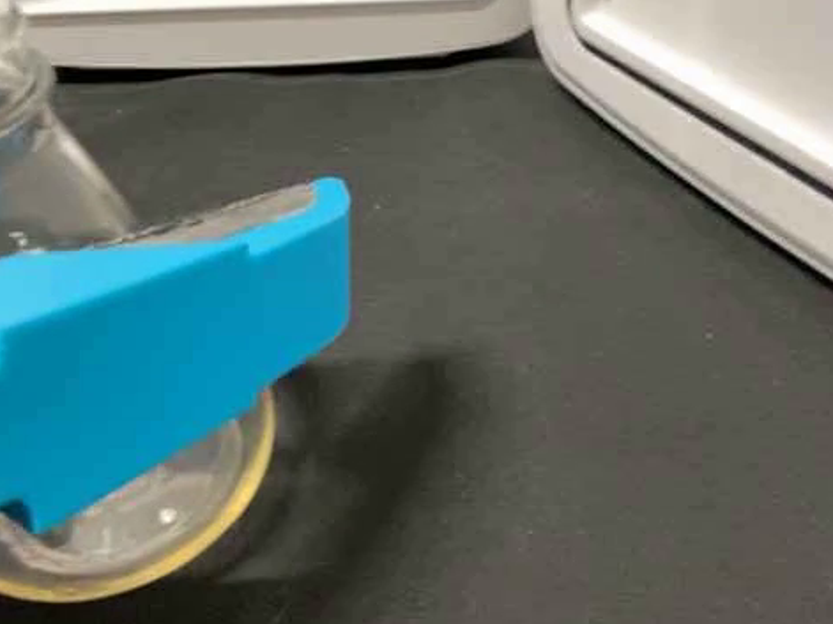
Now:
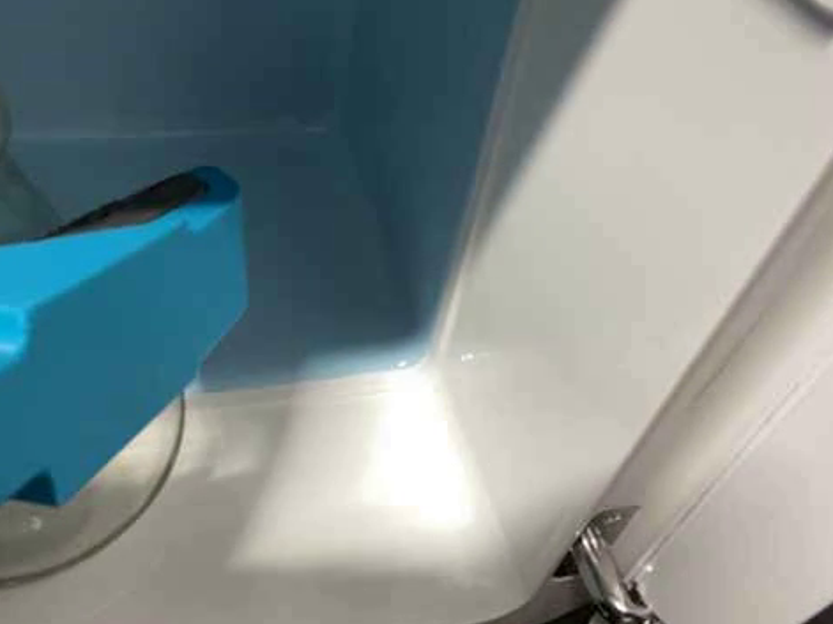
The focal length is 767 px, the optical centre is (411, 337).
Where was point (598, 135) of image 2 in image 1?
out of view
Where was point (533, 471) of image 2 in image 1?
out of view
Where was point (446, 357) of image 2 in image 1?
out of view
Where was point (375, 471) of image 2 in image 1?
out of view
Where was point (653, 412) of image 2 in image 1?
out of view
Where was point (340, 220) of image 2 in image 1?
out of view
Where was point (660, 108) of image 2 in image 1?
out of view
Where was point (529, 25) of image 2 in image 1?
out of view
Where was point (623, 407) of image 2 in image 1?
out of view
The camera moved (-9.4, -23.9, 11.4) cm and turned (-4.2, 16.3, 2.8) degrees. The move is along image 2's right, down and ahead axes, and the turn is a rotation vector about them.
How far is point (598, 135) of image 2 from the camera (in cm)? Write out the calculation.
In image 1: out of view, so can't triangulate
Estimated depth ≈ 14.3 cm
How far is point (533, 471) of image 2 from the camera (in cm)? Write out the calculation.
In image 1: out of view, so can't triangulate
Estimated depth ≈ 18.5 cm
